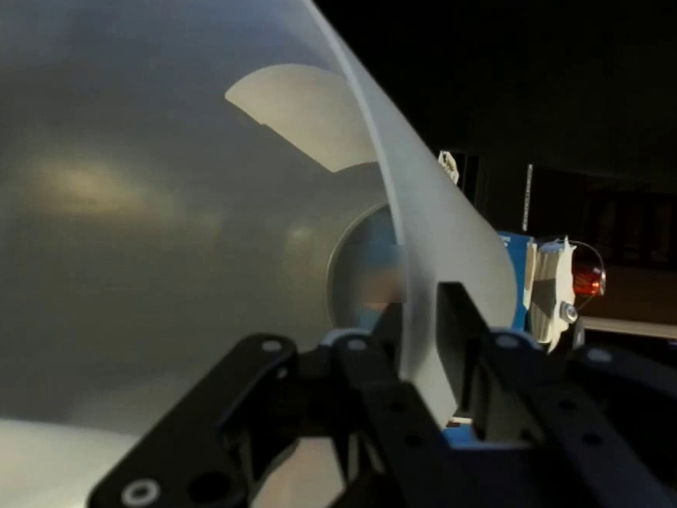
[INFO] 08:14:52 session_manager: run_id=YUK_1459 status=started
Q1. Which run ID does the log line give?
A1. The run ID is YUK_1459.

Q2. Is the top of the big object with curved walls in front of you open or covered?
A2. Open

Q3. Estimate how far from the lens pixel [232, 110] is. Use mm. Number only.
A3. 237

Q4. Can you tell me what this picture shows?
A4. Black gripper fingers are at the rim of a large pale container, with a dark background and some blue, white and red-orange items off to the right.

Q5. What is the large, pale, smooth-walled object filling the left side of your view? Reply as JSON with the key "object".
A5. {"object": "container"}

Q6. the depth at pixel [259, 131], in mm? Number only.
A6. 244

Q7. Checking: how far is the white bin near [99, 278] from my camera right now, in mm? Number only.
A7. 256

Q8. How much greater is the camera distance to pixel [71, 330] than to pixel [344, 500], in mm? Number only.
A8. 167

